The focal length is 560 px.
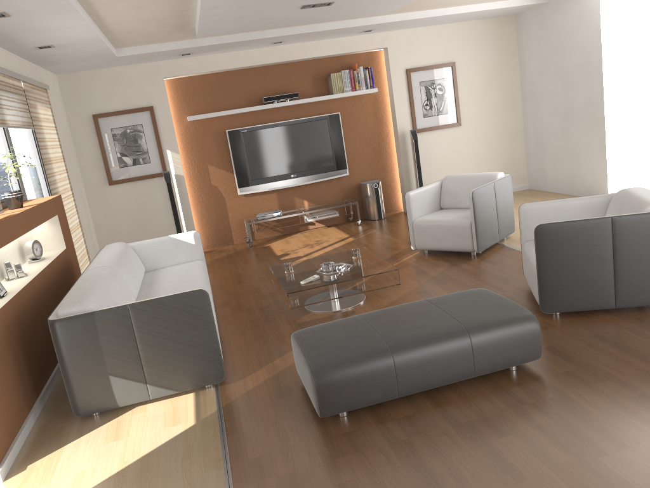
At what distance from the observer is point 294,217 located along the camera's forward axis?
8041mm

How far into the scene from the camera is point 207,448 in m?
2.86

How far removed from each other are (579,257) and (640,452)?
1.52 meters

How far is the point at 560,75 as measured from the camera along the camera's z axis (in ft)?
24.1

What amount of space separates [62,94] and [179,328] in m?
4.79

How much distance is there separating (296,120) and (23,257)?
4.10 m

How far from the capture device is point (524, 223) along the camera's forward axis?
4.29 meters

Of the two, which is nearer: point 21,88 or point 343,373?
point 343,373

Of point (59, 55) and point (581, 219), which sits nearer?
point (581, 219)

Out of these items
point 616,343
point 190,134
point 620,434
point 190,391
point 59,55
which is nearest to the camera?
point 620,434

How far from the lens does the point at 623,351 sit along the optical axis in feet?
10.4

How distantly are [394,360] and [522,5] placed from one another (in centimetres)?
603

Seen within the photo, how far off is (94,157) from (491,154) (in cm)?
550

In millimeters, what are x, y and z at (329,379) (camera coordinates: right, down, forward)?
(21, 675, 2803)

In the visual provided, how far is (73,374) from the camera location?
324 cm

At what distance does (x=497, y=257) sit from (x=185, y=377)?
3214mm

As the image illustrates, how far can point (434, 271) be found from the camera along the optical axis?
519 centimetres

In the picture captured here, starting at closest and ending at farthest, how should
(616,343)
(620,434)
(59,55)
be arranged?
1. (620,434)
2. (616,343)
3. (59,55)

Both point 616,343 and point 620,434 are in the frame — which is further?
point 616,343

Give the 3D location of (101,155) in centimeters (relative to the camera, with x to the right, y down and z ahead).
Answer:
(-279, -111, 704)

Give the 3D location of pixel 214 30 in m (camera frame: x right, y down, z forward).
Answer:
(-1.08, -2.09, 5.52)

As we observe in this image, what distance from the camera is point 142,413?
11.0 ft

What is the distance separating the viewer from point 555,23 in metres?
7.23
